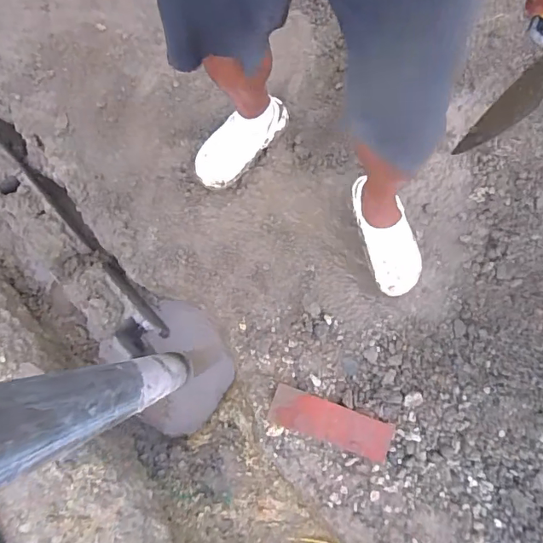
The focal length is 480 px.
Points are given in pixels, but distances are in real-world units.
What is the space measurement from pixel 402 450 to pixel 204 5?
2.868 feet

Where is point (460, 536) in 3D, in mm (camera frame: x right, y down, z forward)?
(381, 531, 955)

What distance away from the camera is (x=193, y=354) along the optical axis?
1.280 m

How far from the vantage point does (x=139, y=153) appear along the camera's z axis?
1154 millimetres

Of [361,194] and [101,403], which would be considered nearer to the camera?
[101,403]

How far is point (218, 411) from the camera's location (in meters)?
1.197

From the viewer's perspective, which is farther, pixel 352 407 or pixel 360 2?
pixel 352 407

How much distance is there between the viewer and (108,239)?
1098 millimetres

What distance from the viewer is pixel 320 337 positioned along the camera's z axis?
1.042m

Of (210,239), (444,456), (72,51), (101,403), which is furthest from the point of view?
(72,51)

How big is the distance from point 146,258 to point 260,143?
36.8 cm

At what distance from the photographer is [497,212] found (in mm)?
1077

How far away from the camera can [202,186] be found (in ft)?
3.722

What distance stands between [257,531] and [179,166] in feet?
2.809

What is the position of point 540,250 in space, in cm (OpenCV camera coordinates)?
(57.9, -4.6, 101.1)

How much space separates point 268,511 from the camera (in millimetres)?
1095

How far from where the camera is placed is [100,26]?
1.251 meters

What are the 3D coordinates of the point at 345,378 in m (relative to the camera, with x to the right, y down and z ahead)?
(0.159, 0.227, 1.015)

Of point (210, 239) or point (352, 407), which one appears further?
point (210, 239)

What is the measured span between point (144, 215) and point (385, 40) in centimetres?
75.1

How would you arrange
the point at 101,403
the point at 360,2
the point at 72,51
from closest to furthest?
the point at 360,2 → the point at 101,403 → the point at 72,51

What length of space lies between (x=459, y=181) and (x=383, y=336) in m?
0.415

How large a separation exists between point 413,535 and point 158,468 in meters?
0.574
